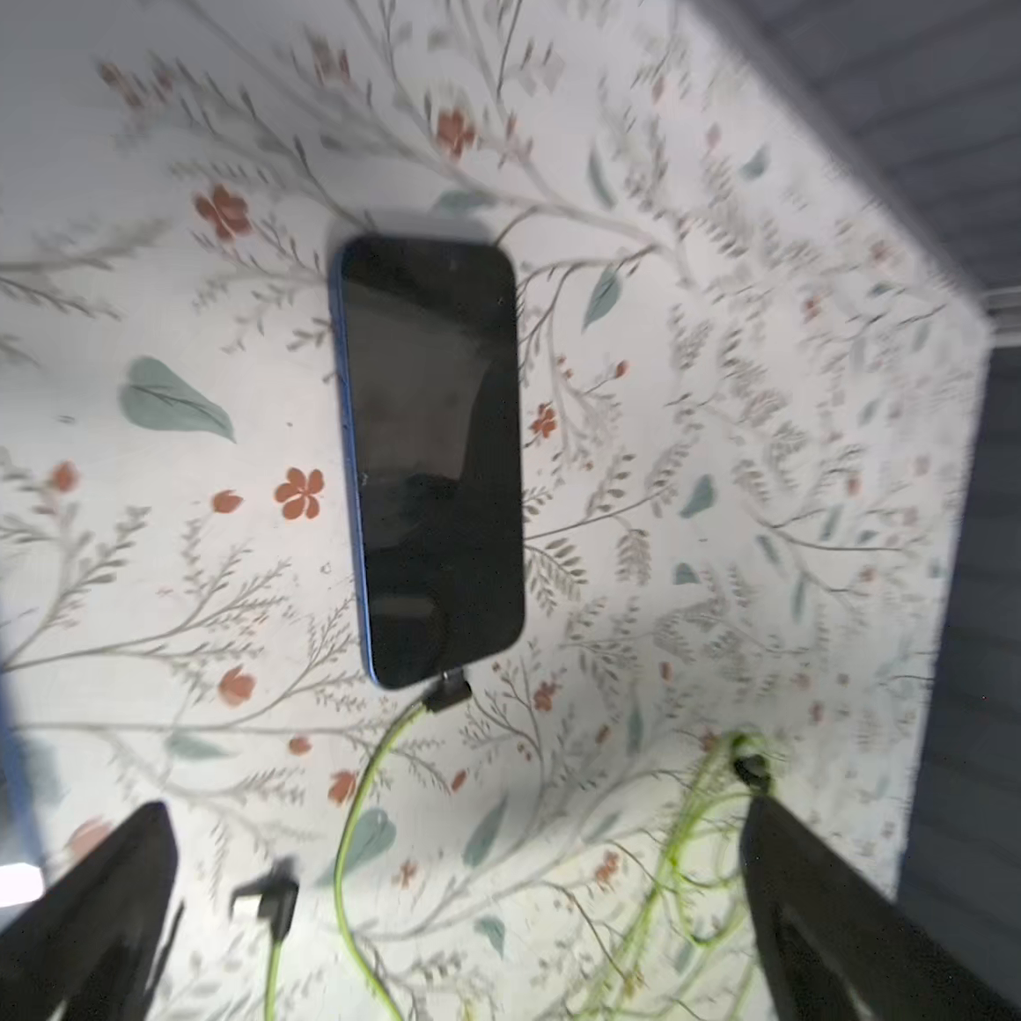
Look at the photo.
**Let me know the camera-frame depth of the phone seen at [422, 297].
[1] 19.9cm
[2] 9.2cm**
[1]

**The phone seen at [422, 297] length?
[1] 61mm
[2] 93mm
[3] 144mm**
[3]

